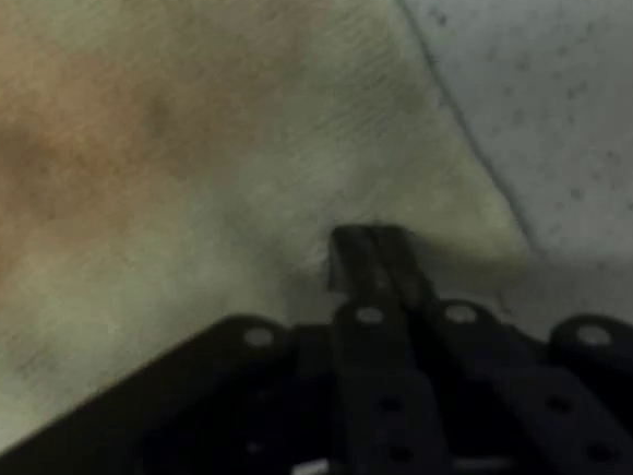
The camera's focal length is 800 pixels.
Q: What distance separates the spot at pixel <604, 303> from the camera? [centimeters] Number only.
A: 19.0
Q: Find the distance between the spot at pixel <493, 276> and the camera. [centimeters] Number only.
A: 18.2
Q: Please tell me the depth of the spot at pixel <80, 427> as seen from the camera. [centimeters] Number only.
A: 10.0
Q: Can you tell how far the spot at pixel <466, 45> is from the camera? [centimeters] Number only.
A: 15.7
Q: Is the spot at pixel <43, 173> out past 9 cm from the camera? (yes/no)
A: yes
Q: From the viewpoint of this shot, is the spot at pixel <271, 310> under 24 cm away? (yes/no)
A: yes
